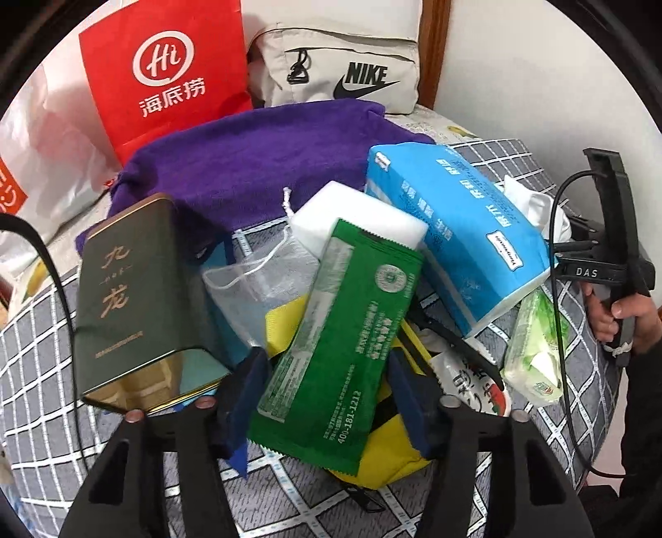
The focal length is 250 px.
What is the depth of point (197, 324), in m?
0.103
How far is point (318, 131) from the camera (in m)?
0.306
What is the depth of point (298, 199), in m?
0.201
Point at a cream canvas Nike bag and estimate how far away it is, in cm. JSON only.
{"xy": [334, 71], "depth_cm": 28.6}
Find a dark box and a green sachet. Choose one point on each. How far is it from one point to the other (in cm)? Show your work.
Dark box: pixel (145, 327), depth ≈ 8.7 cm
Green sachet: pixel (315, 408), depth ≈ 9.9 cm
Offset in the image plane ≈ 8.0 cm
Depth offset = 9.9 − 8.7 = 1.2 cm
Straight-line distance = √(offset in the image plane² + depth offset²) = √(8.0² + 1.2²) = 8.1 cm
